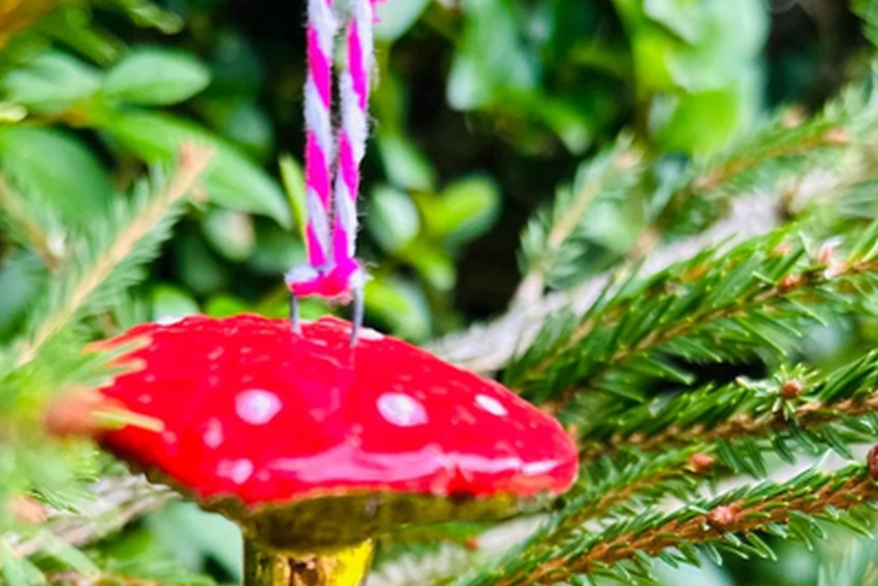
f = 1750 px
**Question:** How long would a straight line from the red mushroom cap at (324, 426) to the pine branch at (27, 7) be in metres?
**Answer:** About 0.073 m.

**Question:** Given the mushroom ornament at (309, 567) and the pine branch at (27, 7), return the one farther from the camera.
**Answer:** The mushroom ornament is the farther one.

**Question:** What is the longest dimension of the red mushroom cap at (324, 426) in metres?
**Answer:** It comes to about 0.066 m.

